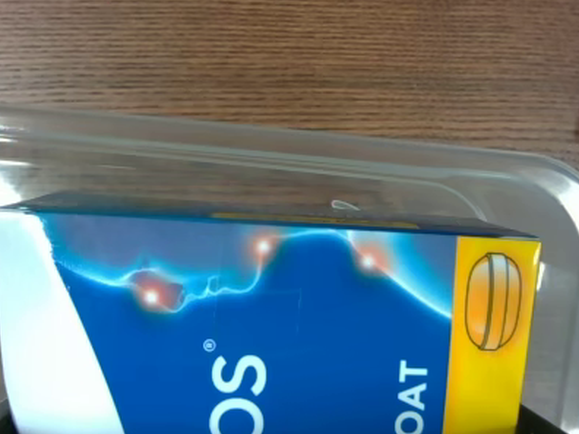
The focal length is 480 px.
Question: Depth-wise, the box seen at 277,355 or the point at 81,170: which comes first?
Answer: the box seen at 277,355

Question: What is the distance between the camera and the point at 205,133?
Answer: 18.4 cm

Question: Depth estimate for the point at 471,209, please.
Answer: 19.3 cm

